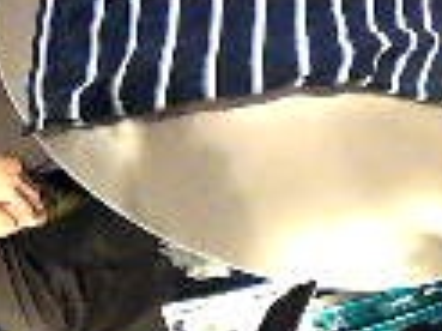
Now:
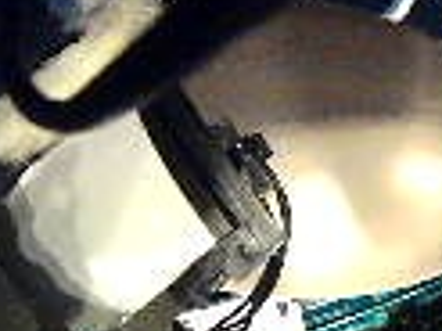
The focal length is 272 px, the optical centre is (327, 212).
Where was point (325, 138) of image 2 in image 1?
[329, 110]
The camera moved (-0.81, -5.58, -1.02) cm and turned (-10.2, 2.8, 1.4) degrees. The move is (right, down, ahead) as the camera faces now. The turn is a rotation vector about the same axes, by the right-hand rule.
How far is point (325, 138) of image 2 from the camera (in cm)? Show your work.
In image 1: (329, 110)
Lens distortion: small
With the camera's turn undone = (329, 110) rotated by (10.2, -2.8, -1.4) degrees = (312, 50)
Shift in y = 50 - 138 = -88 px
Pixels from centre = 50 - 212 = -162 px
Depth = (focal length · move down - pixels from centre · move ahead) / shift = (272 · (-5.58) - (-162) · (-1.02)) / (-88) = (-1517.76 - 165.24) / (-88) = -1683 / (-88) = 19.1 cm
